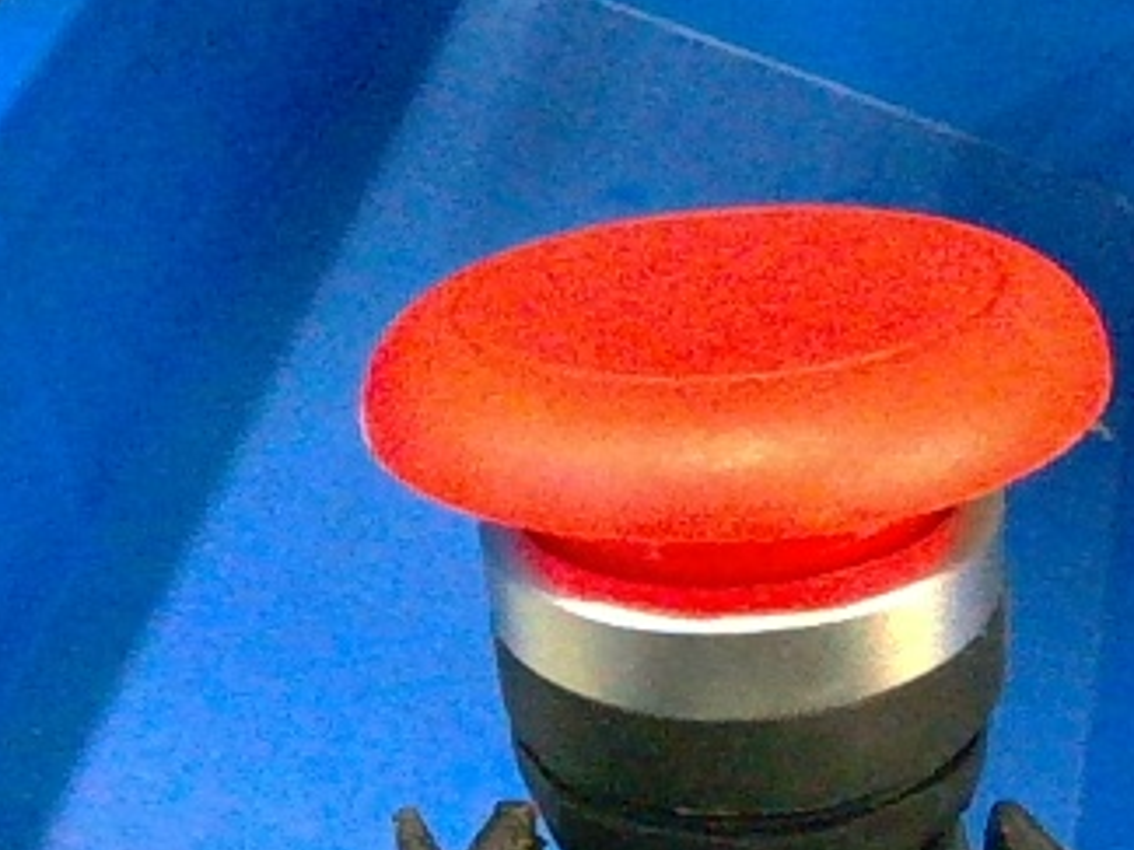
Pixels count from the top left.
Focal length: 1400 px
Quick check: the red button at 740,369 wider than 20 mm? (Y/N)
Y.
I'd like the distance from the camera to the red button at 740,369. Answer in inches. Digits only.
2.7
